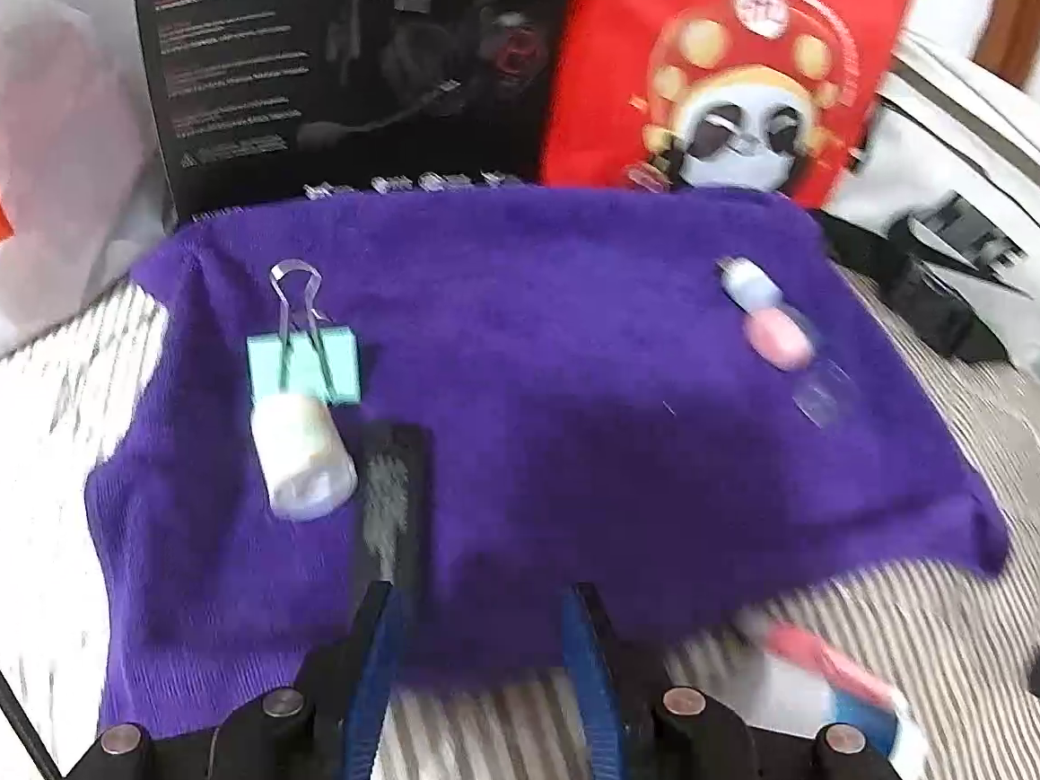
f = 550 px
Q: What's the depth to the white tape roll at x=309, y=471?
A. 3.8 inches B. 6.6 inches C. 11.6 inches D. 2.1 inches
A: B
